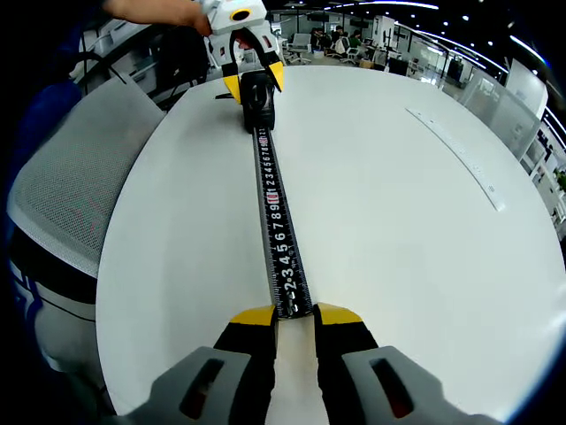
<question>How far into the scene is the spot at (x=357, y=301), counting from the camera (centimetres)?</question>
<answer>12.5 centimetres</answer>
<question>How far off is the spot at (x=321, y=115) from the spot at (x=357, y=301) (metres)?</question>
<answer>0.276 metres</answer>
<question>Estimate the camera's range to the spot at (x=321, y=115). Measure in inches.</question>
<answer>10.9 inches</answer>
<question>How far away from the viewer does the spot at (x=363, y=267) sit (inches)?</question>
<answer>5.5 inches</answer>
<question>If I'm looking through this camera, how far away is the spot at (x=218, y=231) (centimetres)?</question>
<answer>16.4 centimetres</answer>
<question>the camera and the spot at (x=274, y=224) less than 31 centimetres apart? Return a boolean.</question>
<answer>true</answer>
